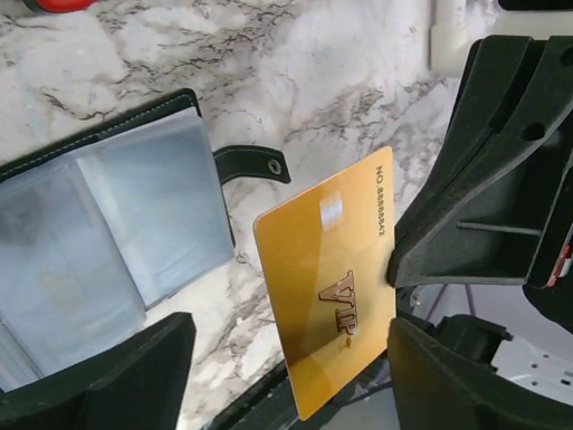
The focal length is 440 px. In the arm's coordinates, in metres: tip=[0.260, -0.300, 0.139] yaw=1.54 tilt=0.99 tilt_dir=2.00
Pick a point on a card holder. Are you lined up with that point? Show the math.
Card holder: at (69, 239)
Going straight down, the gripper lands at: (285, 328)
Offset right in the image ~ -0.014 m
Offset up in the image ~ 0.009 m
Image right, in the arm's axes = (cos(yaw), sin(yaw)) = (cos(1.54), sin(1.54)) = (0.031, 1.000)
Image up, in the arm's axes = (-sin(yaw), cos(yaw)) = (-1.000, 0.031)
Move = offset right * image right + offset up * image up = -0.014 * (0.031, 1.000) + 0.009 * (-1.000, 0.031) = (-0.009, -0.014) m
Target = tip + move = (0.260, -0.300) + (-0.009, -0.014) = (0.251, -0.314) m
Distance to move = sqrt((-0.009)**2 + (-0.014)**2) = 0.017 m
Lined up (within 0.02 m)? 0.017 < 0.02, so yes
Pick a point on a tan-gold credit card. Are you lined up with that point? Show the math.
Tan-gold credit card: at (325, 242)
Going straight down, the gripper lands at: (285, 328)
Offset right in the image ~ 0.004 m
Offset up in the image ~ 0.033 m
Image right, in the arm's axes = (cos(yaw), sin(yaw)) = (cos(1.54), sin(1.54)) = (0.031, 1.000)
Image up, in the arm's axes = (-sin(yaw), cos(yaw)) = (-1.000, 0.031)
Move = offset right * image right + offset up * image up = 0.004 * (0.031, 1.000) + 0.033 * (-1.000, 0.031) = (-0.033, 0.005) m
Target = tip + move = (0.260, -0.300) + (-0.033, 0.005) = (0.227, -0.295) m
Distance to move = sqrt((-0.033)**2 + 0.005**2) = 0.033 m
Lined up (within 0.02 m)? 0.033 >= 0.02, so no
